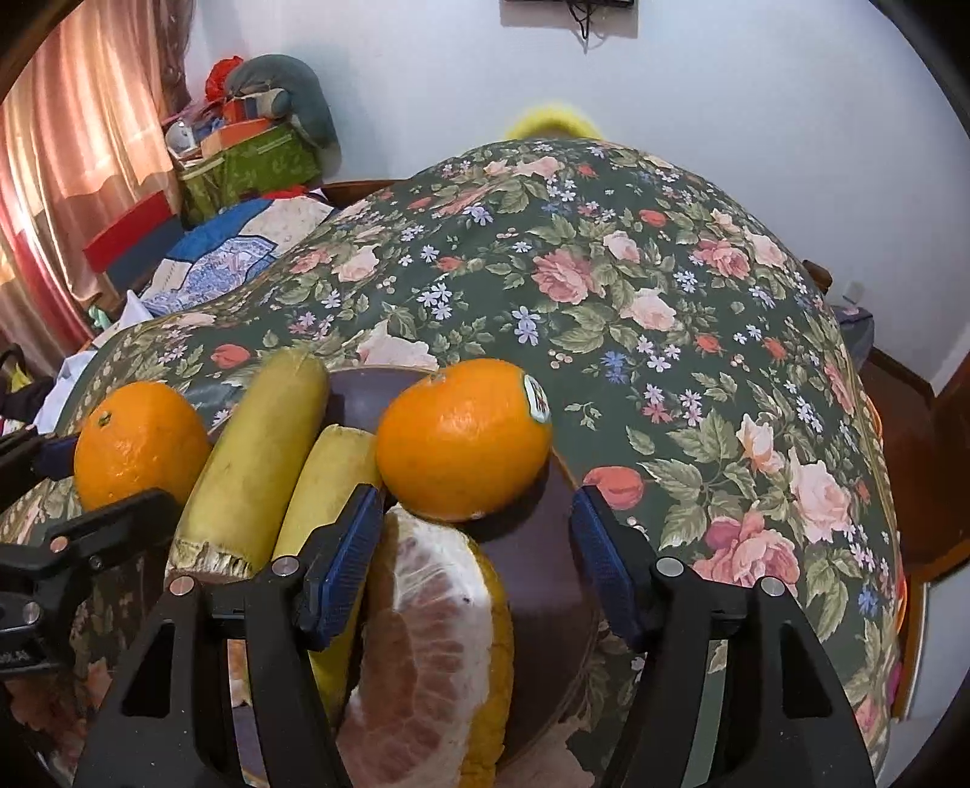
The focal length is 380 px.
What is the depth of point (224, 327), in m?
0.243
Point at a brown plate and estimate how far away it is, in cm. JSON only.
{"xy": [527, 540], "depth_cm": 12.8}
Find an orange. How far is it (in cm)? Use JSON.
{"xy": [462, 441], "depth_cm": 11.0}
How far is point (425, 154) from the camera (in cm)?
118.0
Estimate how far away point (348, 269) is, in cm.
31.0
